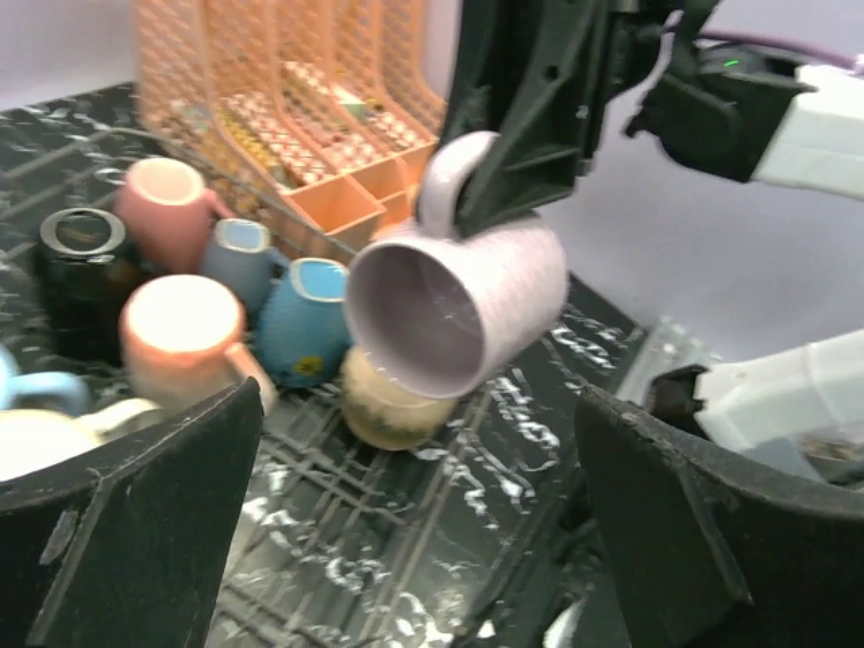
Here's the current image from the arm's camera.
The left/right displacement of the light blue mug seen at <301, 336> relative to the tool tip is 10 cm left.
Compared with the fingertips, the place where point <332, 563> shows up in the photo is lower.
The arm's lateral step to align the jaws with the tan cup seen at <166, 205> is 21 cm left.
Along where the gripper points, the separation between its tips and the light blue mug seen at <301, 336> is 20 cm.
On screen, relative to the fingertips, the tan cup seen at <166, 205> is higher.
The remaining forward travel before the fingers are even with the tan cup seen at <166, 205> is 27 cm.
